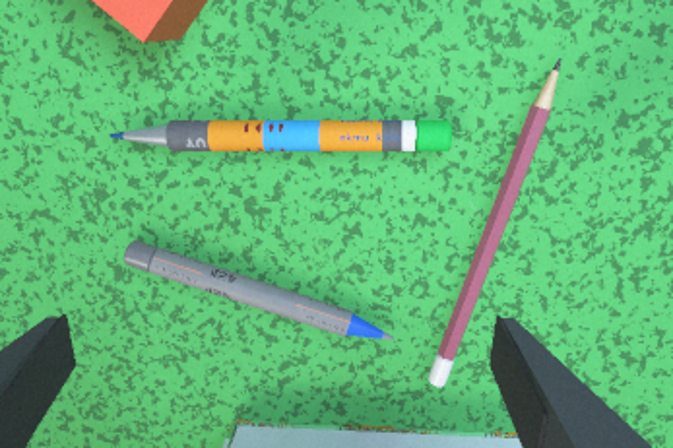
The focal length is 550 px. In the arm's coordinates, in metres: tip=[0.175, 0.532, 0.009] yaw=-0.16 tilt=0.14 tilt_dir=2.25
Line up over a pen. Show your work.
Pen: at (249, 291)
Where the gripper would land: (318, 235)
Error right in the image: about -0.025 m
Error up in the image: about -0.020 m
Image right, in the arm's axes = (cos(yaw), sin(yaw)) = (cos(-0.16), sin(-0.16)) = (0.987, -0.159)
Image up, in the arm's axes = (-sin(yaw), cos(yaw)) = (0.159, 0.987)
Move = error right * image right + error up * image up = -0.025 * (0.987, -0.159) + (-0.020) * (0.159, 0.987) = (-0.028, -0.016) m
Goal = tip + move = (0.175, 0.532) + (-0.028, -0.016) = (0.147, 0.516) m
Length of the move = sqrt((-0.028)^2 + (-0.016)^2) = 0.032 m
Lined up before moving (within 0.02 m)? 0.032 >= 0.02, so no
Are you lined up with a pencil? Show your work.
Pencil: at (495, 229)
Where the gripper would land: (318, 235)
Error right in the image: about 0.064 m
Error up in the image: about 0.008 m
Image right, in the arm's axes = (cos(yaw), sin(yaw)) = (cos(-0.16), sin(-0.16)) = (0.987, -0.159)
Image up, in the arm's axes = (-sin(yaw), cos(yaw)) = (0.159, 0.987)
Move = error right * image right + error up * image up = 0.064 * (0.987, -0.159) + 0.008 * (0.159, 0.987) = (0.064, -0.002) m
Goal = tip + move = (0.175, 0.532) + (0.064, -0.002) = (0.239, 0.530) m
Length of the move = sqrt(0.064^2 + (-0.002)^2) = 0.064 m
Lined up (within 0.02 m)? 0.064 >= 0.02, so no
